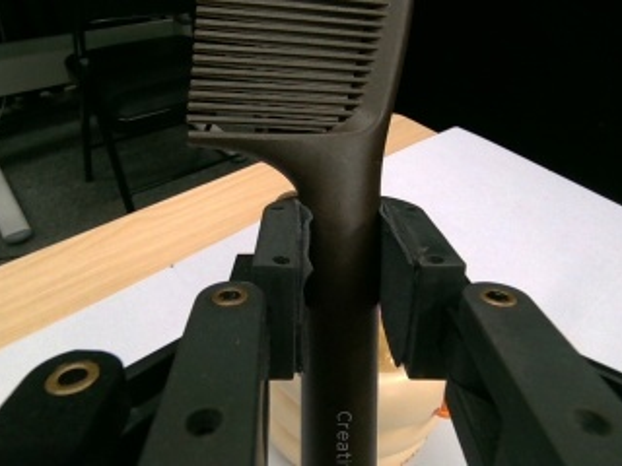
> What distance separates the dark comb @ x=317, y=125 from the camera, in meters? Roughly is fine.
Roughly 0.10 meters.
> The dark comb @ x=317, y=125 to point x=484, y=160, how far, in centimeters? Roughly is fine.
roughly 44 centimeters
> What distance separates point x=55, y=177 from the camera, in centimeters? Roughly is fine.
Roughly 144 centimeters.
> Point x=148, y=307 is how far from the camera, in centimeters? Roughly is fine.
About 29 centimeters.
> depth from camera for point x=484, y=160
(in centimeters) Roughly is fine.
It's roughly 48 centimeters from the lens.
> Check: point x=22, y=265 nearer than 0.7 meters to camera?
yes
